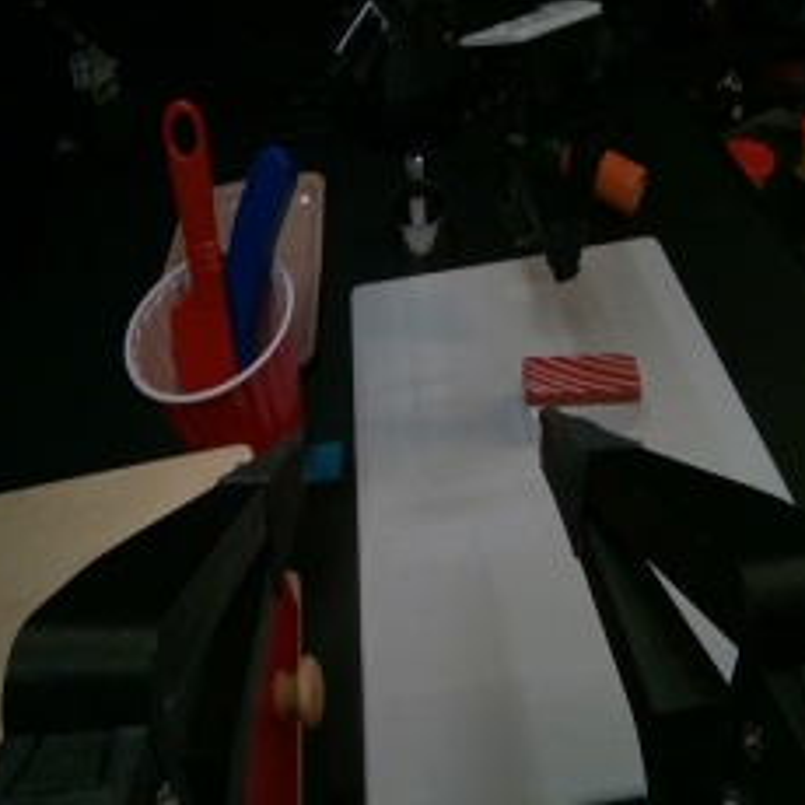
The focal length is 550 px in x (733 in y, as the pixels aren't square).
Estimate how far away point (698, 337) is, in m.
0.43
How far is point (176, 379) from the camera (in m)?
0.36
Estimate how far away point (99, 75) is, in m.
0.78
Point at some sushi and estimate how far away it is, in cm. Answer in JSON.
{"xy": [596, 383], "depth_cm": 36.4}
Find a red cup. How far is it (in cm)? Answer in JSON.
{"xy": [250, 414], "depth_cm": 31.7}
